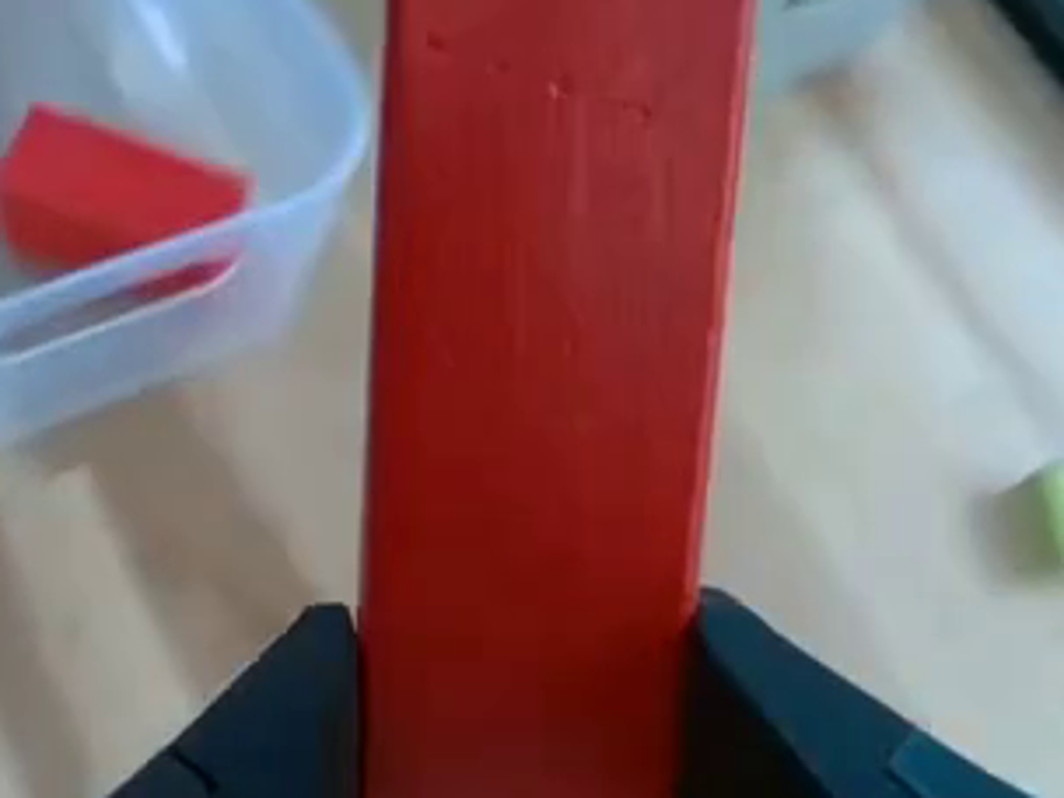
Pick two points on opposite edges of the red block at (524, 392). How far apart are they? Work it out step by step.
Physical size ≈ 2.7 cm
Edges: (373, 385), (716, 401)
Size in pixels = √((716 − 373)² + (401 − 385)²) = 343 px
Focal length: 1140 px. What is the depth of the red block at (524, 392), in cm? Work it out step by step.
Distance from the camera = focal length × physical size ÷ size in pixels = 1140 × 2.7 ÷ 343 = 9.0 cm
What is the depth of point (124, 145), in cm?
30.1
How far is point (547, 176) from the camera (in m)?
0.087
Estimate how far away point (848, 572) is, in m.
0.324
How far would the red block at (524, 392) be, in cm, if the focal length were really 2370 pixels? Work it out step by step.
Distance from the camera = focal length × physical size ÷ size in pixels = 2370 × 2.7 ÷ 343 = 18.7 cm
